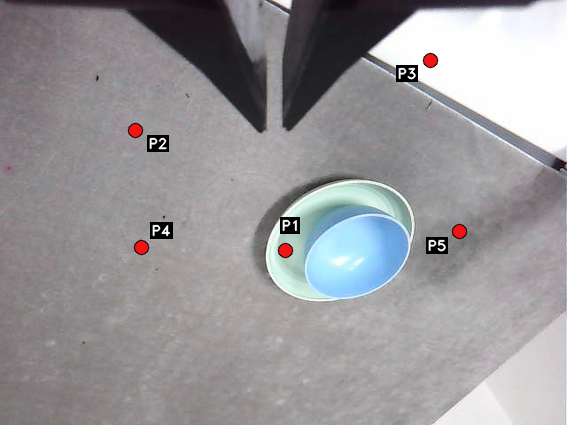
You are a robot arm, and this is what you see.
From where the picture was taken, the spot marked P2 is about forty centimetres away.
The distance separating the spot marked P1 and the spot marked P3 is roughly twenty-eight centimetres.
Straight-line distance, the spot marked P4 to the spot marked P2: fifteen centimetres.
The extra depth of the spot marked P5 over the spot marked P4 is ten centimetres.
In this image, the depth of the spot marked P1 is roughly fifty-two centimetres.
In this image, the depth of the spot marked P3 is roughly forty-three centimetres.
